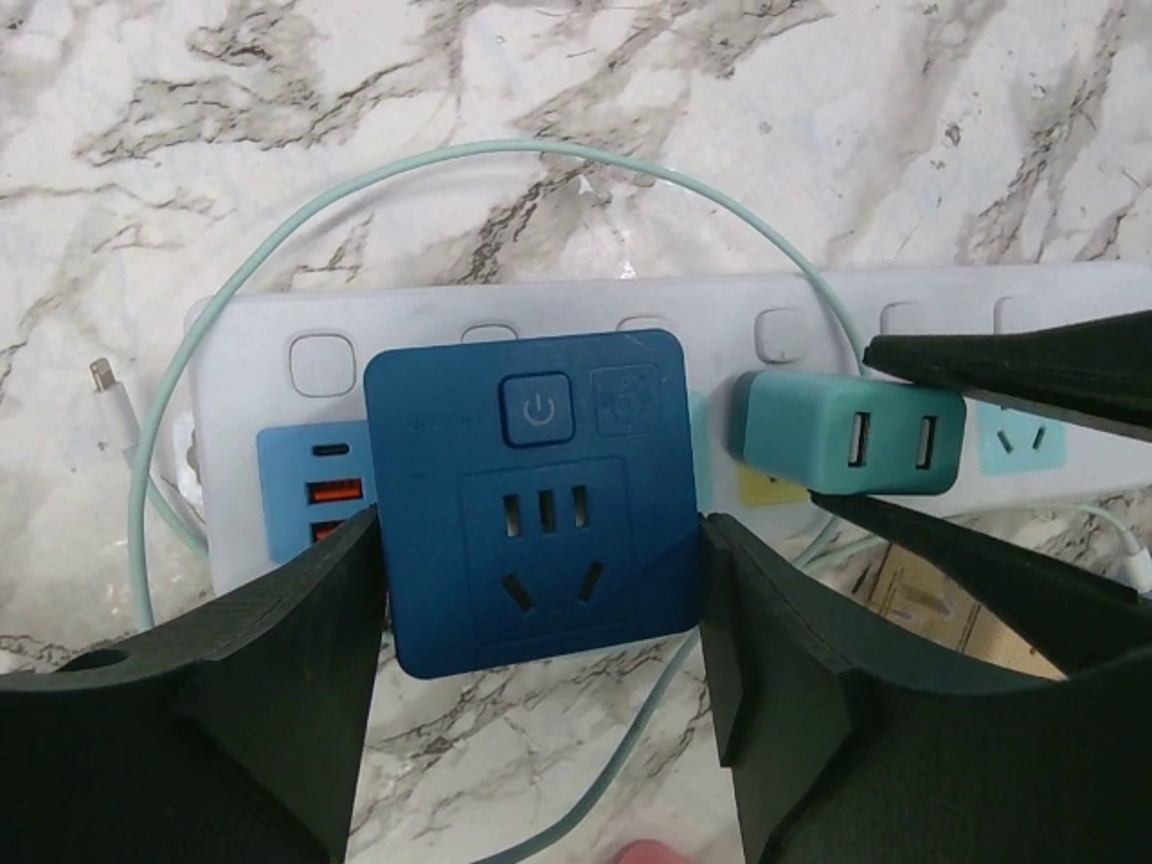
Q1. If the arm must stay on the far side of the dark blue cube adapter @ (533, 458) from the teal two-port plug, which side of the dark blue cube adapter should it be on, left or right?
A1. Left

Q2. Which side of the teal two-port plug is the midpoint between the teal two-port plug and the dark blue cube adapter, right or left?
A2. Left

